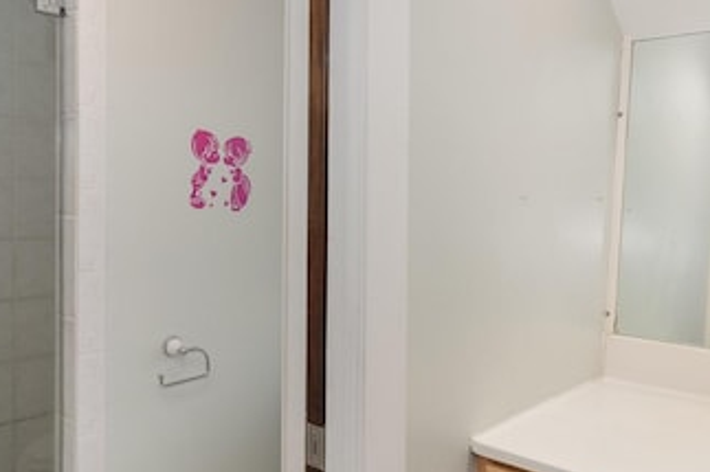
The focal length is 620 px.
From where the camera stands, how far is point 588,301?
4.99 ft

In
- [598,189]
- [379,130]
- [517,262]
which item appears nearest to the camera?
[379,130]

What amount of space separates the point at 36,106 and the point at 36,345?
0.65m

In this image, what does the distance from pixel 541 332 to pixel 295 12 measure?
0.85 m

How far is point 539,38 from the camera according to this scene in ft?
4.19

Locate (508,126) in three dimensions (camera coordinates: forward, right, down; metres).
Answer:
(1.22, 0.31, -0.22)

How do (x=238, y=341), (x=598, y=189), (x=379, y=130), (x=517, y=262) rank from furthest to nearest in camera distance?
(x=238, y=341), (x=598, y=189), (x=517, y=262), (x=379, y=130)

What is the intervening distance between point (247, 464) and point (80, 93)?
129cm

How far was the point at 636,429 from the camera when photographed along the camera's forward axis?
1.26 meters

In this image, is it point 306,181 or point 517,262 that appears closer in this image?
point 306,181

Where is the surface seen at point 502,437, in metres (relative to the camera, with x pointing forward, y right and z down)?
(1.21, 0.28, 0.38)

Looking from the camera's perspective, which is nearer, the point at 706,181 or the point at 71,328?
the point at 706,181

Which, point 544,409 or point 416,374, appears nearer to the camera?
point 416,374

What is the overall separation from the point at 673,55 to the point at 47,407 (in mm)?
1892

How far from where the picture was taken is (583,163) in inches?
57.4

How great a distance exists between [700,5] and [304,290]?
1.17 m

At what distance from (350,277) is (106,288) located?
3.38 feet

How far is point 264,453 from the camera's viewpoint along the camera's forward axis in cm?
221

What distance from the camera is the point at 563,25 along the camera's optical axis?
134cm

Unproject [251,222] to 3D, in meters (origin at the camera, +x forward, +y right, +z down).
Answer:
(2.09, -0.33, -0.05)

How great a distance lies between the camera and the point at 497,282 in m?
1.22

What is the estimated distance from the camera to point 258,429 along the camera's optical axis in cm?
219

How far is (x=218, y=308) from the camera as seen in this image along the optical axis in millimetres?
2028
